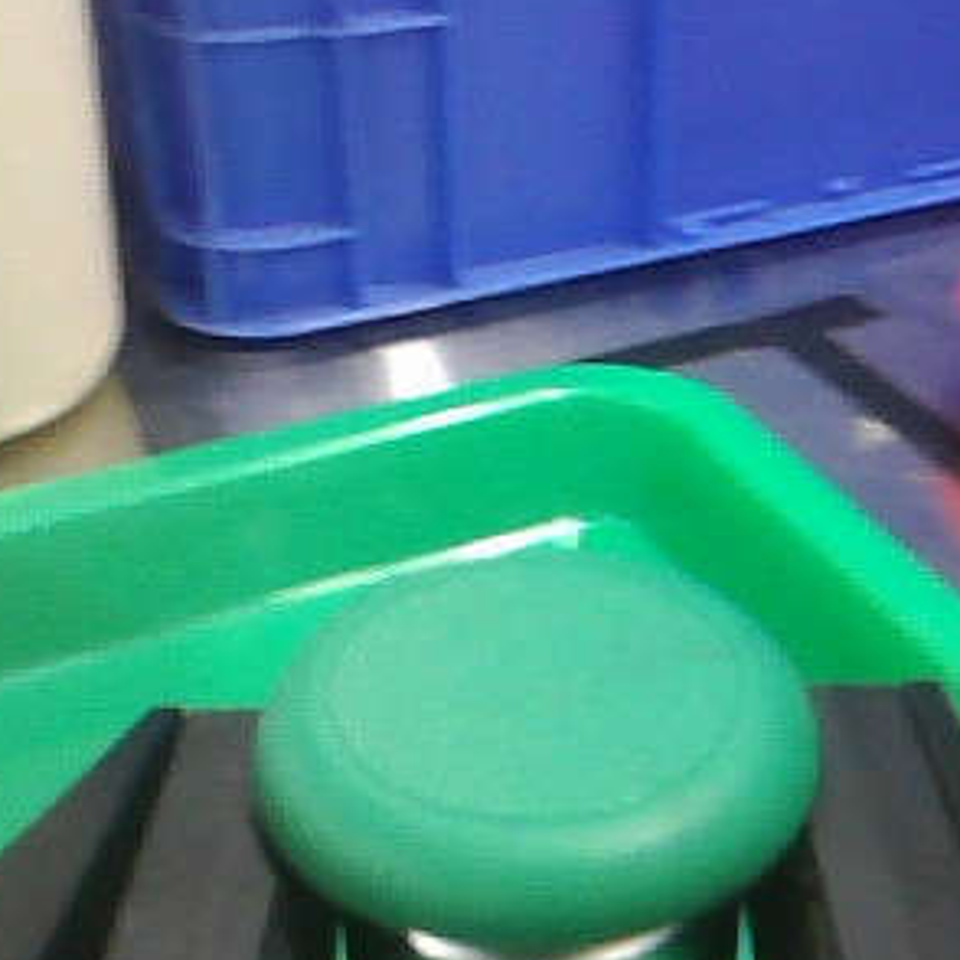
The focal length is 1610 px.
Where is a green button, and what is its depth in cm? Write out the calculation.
Position in the image: (530, 752)
Edge pixels: (258, 800), (809, 708)
Apparent size = sqrt((809 - 258)^2 + (800 - 708)^2) = 559 px
Real size ≈ 3.7 cm
Depth = focal length * real size / apparent size = 1610 * 3.7 / 559 = 10.7 cm
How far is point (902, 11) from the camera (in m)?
0.485
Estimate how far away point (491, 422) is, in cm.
35.8
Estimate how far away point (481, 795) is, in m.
0.099
